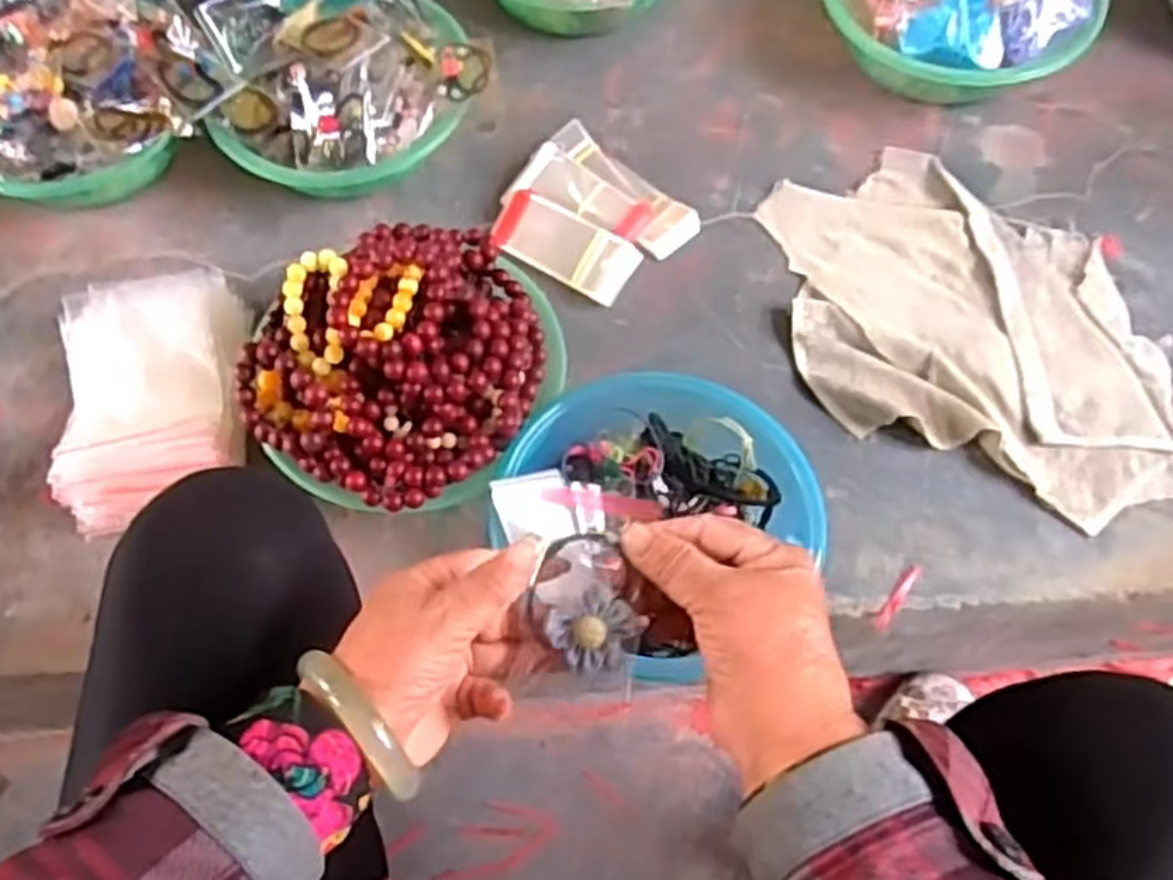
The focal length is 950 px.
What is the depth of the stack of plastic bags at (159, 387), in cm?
76.2
